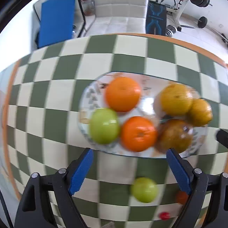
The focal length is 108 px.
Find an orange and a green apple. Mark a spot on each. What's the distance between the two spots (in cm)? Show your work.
Orange: pixel (122, 94), depth ≈ 16.4 cm
Green apple: pixel (104, 125), depth ≈ 15.9 cm
Difference in the image plane ≈ 5.6 cm
Depth difference = 16.4 - 15.9 = 0.5 cm
Total distance = √(difference in the image plane² + depth difference²) = √(5.6² + 0.5²) = 5.6 cm
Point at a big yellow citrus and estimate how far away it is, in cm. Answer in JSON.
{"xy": [176, 99], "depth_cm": 16.2}
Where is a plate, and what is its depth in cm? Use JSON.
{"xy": [146, 103], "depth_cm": 21.6}
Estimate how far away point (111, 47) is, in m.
0.225
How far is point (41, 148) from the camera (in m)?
0.205
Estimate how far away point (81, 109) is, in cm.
18.8
